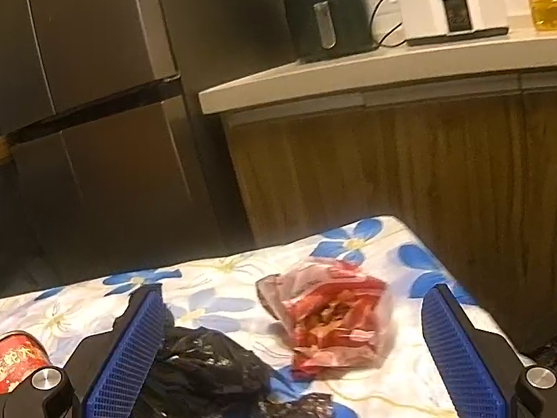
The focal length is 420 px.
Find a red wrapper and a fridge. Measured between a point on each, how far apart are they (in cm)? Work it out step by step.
Red wrapper: pixel (333, 321), depth: about 27.5 cm
Fridge: pixel (101, 18), depth: about 76.3 cm
Gap in the image plane: about 61.5 cm
Depth gap = 76.3 - 27.5 = 48.8 cm
Straight-line distance = sqrt(gap in the image plane^2 + depth gap^2) = sqrt(61.5^2 + 48.8^2) = 78.5 cm
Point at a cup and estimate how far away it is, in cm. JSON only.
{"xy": [12, 360], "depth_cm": 19.9}
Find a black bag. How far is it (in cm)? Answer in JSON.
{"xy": [205, 382], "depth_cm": 20.7}
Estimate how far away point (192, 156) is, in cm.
86.0
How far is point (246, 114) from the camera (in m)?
0.876
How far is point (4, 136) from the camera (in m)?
1.130
